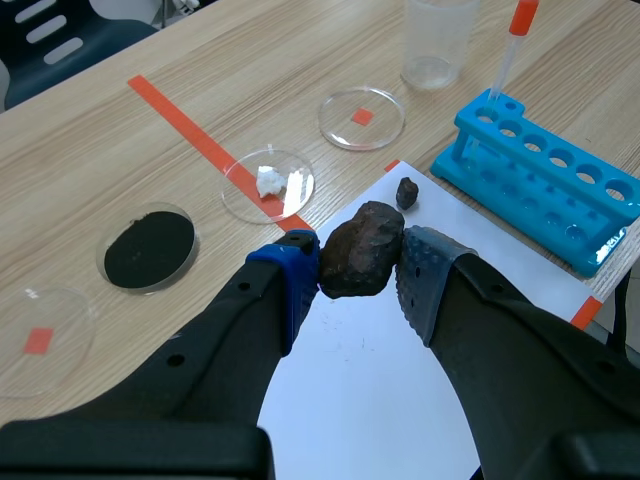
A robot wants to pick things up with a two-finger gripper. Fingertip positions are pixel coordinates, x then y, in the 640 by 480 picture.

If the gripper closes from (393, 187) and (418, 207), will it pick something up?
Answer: Yes

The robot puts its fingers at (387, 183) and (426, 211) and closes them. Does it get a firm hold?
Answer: Yes

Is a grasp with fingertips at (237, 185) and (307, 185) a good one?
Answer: Yes

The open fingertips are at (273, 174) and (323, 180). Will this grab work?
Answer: No

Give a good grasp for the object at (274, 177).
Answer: [[245, 192], [297, 180]]

